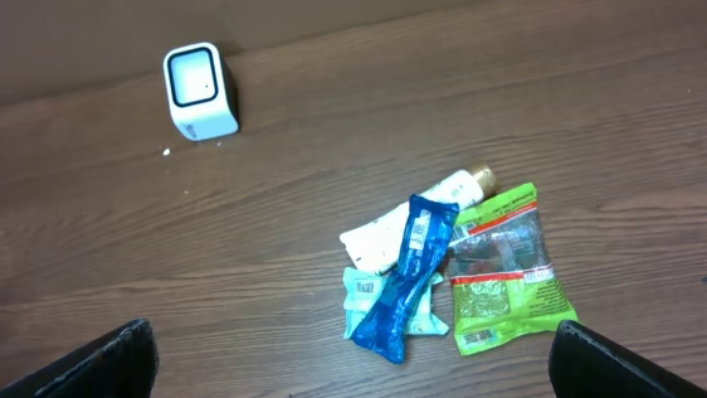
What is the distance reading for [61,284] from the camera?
600mm

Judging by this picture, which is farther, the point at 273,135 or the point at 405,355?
the point at 273,135

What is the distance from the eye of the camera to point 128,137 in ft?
2.233

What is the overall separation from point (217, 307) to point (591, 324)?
1.527 feet

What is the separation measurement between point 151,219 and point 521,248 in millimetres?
521

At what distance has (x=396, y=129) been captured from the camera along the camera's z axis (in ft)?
1.988

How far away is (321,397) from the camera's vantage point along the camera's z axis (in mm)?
489

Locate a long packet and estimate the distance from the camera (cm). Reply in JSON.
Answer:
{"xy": [408, 276], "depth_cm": 47.1}

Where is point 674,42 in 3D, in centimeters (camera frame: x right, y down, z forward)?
(46.6, -22.7, 58.5)

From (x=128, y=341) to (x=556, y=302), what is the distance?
18.67 inches

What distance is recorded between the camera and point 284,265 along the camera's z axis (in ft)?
1.827

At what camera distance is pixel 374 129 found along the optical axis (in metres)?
0.612

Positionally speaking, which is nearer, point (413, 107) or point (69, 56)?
point (413, 107)

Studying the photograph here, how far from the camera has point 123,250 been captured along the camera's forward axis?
605mm

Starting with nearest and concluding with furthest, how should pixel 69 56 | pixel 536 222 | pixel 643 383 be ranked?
pixel 643 383
pixel 536 222
pixel 69 56

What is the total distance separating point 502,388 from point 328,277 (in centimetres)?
24.2

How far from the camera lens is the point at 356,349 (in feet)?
1.649

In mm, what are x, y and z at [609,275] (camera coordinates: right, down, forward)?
(306, 91, 487)
